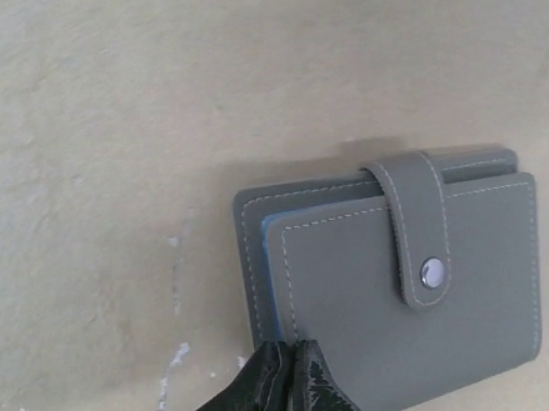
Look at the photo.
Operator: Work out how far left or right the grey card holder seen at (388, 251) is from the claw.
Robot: Best guess: 1.1 in to the right.
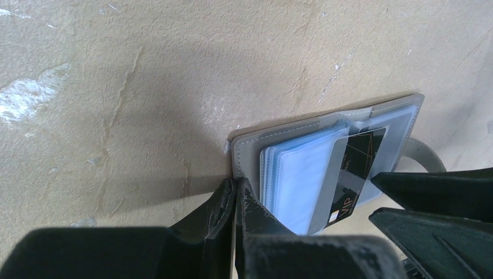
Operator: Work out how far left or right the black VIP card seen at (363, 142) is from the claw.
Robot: Best guess: 3.4 in to the right.
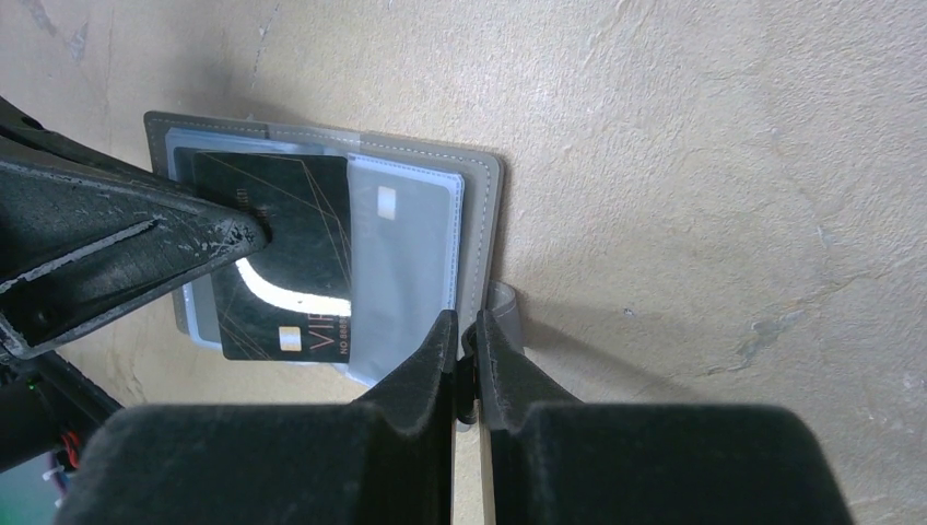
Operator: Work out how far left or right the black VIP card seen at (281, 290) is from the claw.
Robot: Best guess: 3.0 in to the left.
